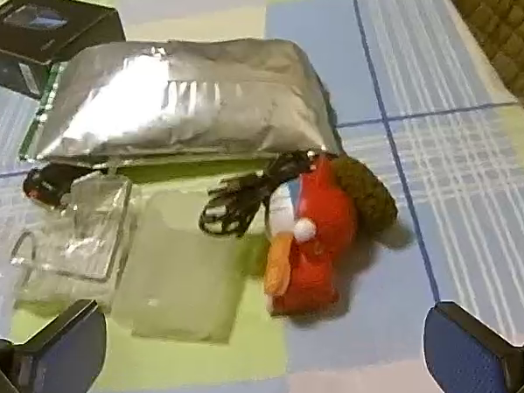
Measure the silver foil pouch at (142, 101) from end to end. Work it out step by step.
Real size ~ 18.8 cm
Opposite edges: (42, 104), (326, 97)
Size in the image = sqrt((326 - 42)**2 + (104 - 97)**2) = 284 px
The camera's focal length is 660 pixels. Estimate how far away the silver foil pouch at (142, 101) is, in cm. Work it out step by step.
Distance from the camera = focal length * real size / size in the image = 660 * 18.8 / 284 = 43.7 cm
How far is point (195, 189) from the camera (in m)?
0.400
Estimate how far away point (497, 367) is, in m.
0.094
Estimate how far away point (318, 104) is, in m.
0.413
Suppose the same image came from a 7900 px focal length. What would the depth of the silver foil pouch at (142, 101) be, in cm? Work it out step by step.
Distance from the camera = focal length * real size / size in the image = 7900 * 18.8 / 284 = 523.0 cm
